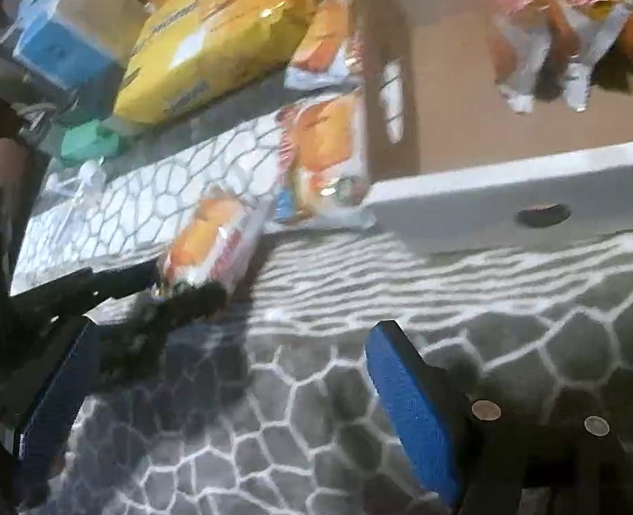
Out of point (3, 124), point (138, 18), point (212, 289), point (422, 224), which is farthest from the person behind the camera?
point (3, 124)

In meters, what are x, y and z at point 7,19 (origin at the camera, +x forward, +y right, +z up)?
(1.327, -1.388, 1.089)

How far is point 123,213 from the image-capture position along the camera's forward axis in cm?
38.4

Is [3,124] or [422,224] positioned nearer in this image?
[422,224]

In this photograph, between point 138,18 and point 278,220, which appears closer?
point 278,220

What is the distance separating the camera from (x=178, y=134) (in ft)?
1.247

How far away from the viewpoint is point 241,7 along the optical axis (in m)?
0.286

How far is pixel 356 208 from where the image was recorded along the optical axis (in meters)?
0.223

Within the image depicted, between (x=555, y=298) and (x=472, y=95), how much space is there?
0.126 meters

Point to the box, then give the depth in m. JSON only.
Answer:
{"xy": [586, 192], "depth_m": 0.134}

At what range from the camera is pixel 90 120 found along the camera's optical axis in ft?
1.388

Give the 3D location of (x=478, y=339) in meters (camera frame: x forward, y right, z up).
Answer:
(0.187, 0.077, -0.039)

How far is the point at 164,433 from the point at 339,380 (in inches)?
5.30

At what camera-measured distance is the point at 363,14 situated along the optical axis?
0.207 m

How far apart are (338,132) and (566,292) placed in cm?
14.7

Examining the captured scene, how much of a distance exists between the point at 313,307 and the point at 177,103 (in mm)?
236

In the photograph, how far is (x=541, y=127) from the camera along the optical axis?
0.647 feet

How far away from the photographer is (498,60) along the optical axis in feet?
0.621
